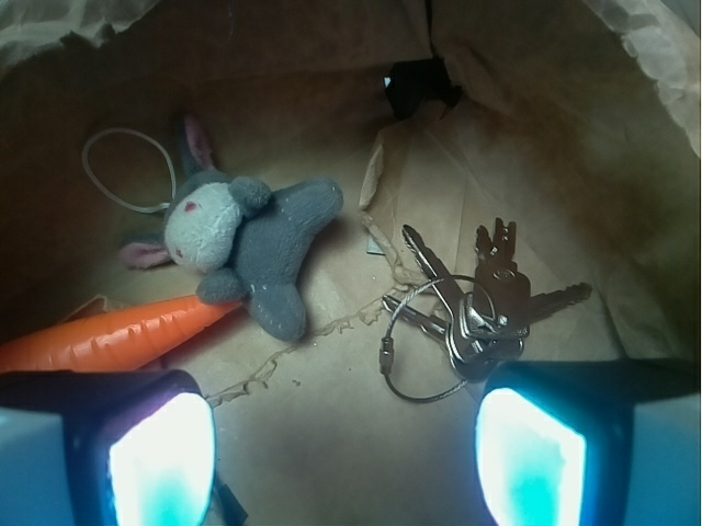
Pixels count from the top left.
[request] What's the depth to the grey plush bunny at 258,236?
a: 0.257m b: 0.125m
[reply] b
[request] The silver keys at 483,307 nearer to the lens than the orange carrot at 122,334?
a: No b: Yes
[reply] a
[request] Report the depth value at point 489,144.
a: 0.034m b: 0.072m c: 0.319m d: 0.151m
[reply] d
[request] Not the pixel distance, the real one: how far is the orange carrot at 122,334 from point 440,223?
a: 0.130m b: 0.071m
[reply] a
